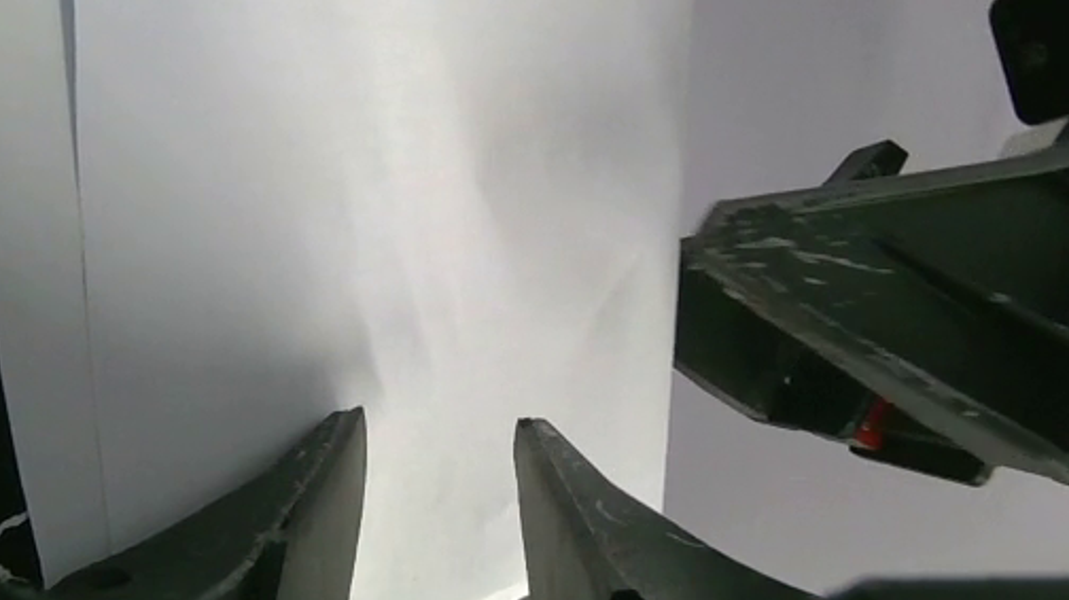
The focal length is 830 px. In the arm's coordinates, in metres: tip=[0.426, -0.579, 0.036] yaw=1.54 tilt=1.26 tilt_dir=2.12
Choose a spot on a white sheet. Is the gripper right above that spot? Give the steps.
White sheet: pixel (382, 41)
Going straight down, the gripper lands at: (370, 421)
Error right in the picture ≈ 0.002 m
Error up in the picture ≈ 0.067 m
Picture right, in the arm's axes = (cos(yaw), sin(yaw)) = (cos(1.54), sin(1.54)) = (0.031, 1.000)
Picture up, in the arm's axes = (-sin(yaw), cos(yaw)) = (-1.000, 0.031)
Move = error right * picture right + error up * picture up = 0.002 * (0.031, 1.000) + 0.067 * (-1.000, 0.031) = (-0.067, 0.004) m
Target = tip + move = (0.426, -0.579) + (-0.067, 0.004) = (0.359, -0.575) m
Length of the move = sqrt((-0.067)^2 + 0.004^2) = 0.067 m
Lined up (within 0.02 m)? 0.067 >= 0.02, so no
